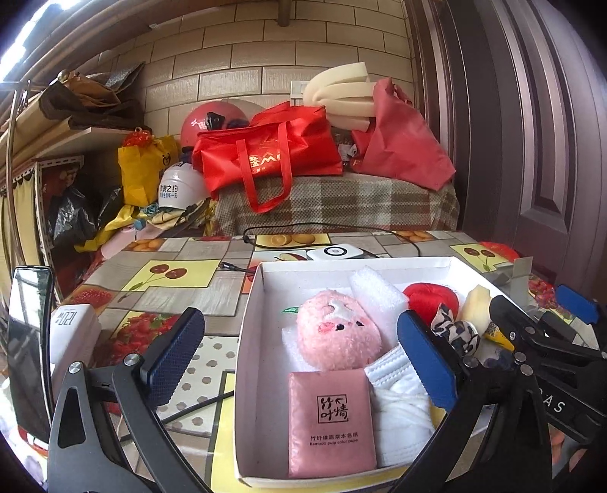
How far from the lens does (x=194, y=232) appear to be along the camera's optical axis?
0.644m

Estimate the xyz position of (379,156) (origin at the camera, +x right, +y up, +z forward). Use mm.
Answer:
(218, 254, 581)

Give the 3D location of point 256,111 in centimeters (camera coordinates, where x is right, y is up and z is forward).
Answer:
(-15.1, 46.8, 68.9)

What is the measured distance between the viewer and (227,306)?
27.6 centimetres

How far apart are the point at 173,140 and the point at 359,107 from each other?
26.48 inches

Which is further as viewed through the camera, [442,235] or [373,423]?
[442,235]

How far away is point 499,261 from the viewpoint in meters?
0.361

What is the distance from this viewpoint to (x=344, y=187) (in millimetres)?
594

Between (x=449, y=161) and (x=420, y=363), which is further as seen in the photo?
(x=449, y=161)

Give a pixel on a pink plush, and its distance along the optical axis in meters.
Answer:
(338, 336), 0.145 meters

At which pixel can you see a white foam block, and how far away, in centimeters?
[378, 294], 15.9 centimeters

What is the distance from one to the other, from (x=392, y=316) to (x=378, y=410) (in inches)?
2.58

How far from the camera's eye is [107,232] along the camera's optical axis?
0.614m

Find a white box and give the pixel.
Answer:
(357, 264)

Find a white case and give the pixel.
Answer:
(74, 334)

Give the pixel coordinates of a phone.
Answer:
(29, 341)

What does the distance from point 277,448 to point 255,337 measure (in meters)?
0.108

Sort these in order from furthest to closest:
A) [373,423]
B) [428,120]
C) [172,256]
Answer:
1. [428,120]
2. [172,256]
3. [373,423]

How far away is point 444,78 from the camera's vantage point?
538 millimetres

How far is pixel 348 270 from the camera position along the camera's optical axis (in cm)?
29.8

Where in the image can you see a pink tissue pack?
(332, 421)

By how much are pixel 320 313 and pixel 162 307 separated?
0.725 feet

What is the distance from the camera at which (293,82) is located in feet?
2.475
